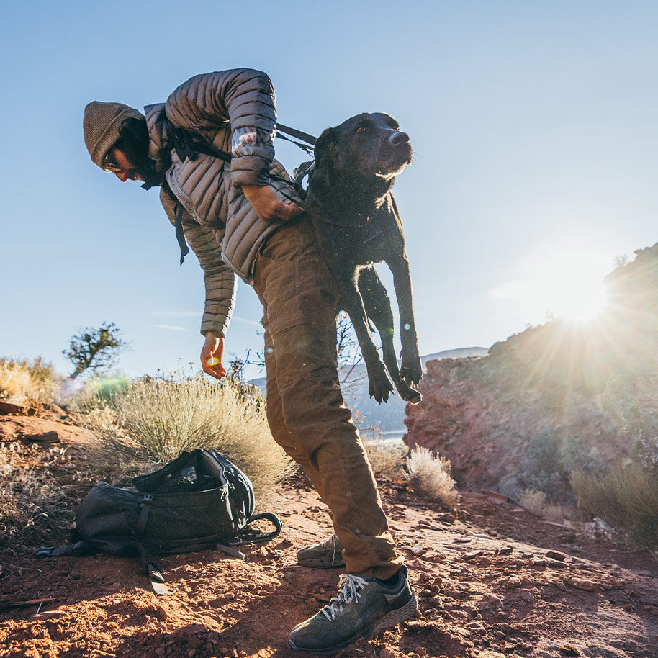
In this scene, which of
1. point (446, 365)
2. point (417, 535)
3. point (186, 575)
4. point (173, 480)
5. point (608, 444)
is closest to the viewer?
point (186, 575)

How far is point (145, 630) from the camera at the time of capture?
4.19 feet

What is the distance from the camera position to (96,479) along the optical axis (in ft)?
9.85

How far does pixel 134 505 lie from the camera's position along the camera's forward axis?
2.06 m

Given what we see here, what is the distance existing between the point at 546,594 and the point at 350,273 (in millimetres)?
1626

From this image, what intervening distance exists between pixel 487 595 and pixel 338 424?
3.67 feet

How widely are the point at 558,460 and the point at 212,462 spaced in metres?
6.34

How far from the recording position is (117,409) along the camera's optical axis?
16.6 ft

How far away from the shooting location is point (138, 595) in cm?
153

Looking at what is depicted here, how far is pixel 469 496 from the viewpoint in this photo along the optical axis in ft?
18.8

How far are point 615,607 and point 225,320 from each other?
7.04 feet

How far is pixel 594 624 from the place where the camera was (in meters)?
1.61

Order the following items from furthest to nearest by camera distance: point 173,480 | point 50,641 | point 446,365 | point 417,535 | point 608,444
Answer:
point 446,365
point 608,444
point 417,535
point 173,480
point 50,641

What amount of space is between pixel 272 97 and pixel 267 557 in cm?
213

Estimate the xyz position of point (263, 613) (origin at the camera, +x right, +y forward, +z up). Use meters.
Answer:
(-0.23, 1.56, -1.01)

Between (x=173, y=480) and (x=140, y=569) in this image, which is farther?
(x=173, y=480)

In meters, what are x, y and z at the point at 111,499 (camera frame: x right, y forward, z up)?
(-1.03, 2.03, -0.80)

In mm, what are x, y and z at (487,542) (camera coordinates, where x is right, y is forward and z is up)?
(1101, 3061, -1475)

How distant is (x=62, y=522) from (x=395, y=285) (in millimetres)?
2162

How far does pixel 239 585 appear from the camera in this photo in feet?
5.84

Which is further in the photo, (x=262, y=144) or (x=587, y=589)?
(x=587, y=589)

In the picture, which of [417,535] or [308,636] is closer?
[308,636]

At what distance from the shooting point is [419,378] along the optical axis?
67.7 inches
